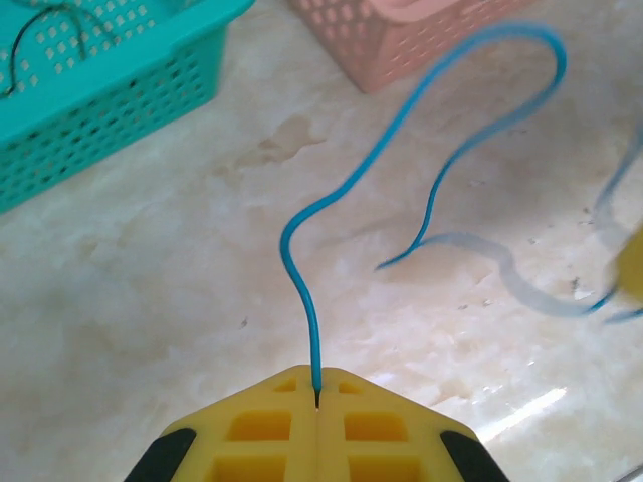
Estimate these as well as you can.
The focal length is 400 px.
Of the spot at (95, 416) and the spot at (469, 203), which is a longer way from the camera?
The spot at (469, 203)
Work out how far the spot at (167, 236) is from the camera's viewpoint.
About 0.250 metres
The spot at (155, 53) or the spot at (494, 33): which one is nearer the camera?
The spot at (155, 53)
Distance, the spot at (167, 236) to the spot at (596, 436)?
About 0.287 metres
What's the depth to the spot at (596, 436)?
About 0.232 metres
